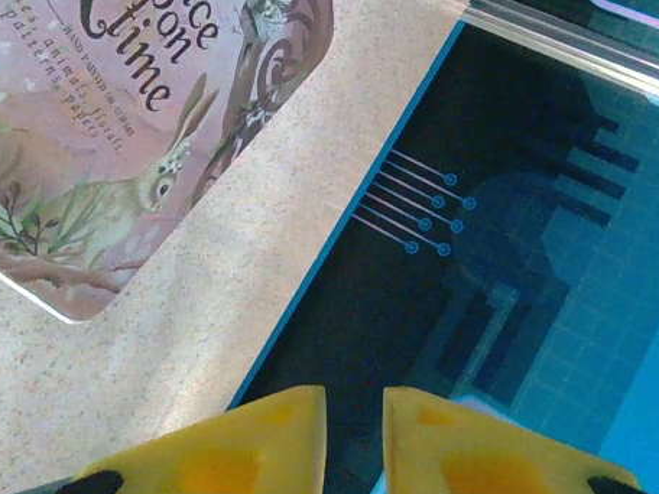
<question>Now find how far the pink rectangular tin box at 72,78 is from pixel 429,432. Measure in meters. Answer in JSON.</question>
<answer>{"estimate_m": 0.136}</answer>
<question>Which is the more distant of pixel 370,364 and the pink rectangular tin box at 72,78? Answer in JSON.</question>
<answer>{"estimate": "pixel 370,364"}</answer>
<question>From where the camera sits, does pixel 536,253 lie nearer than pixel 447,460? Answer in JSON.</question>
<answer>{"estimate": false}</answer>
<question>Distance of pixel 282,101 from the lens in meters? Answer in JSON.</question>
<answer>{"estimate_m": 0.263}</answer>
